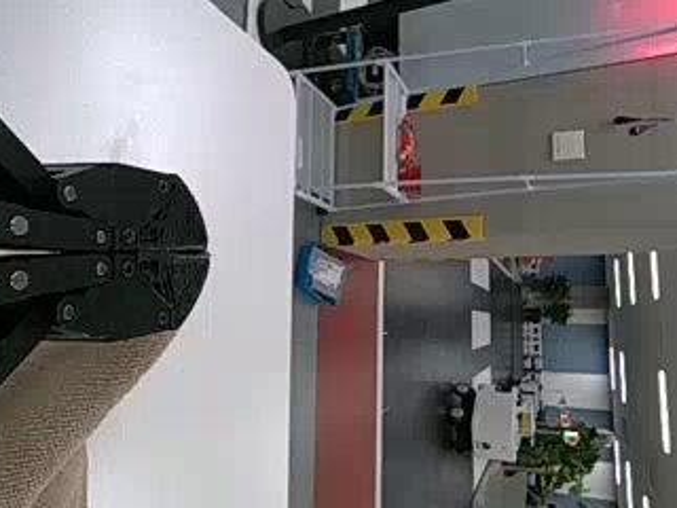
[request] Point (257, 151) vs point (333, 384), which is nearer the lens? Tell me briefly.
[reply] The nearer one is point (257, 151).
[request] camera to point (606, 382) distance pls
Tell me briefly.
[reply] About 41.4 feet from the camera.
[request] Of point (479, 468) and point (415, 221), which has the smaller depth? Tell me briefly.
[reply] Point (415, 221) is closer to the camera.
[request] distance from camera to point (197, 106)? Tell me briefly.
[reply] Approximately 1.3 feet.
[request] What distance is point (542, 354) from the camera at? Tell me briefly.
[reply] Close to 44.2 feet.
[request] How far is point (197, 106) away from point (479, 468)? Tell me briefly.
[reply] Roughly 23.3 feet.
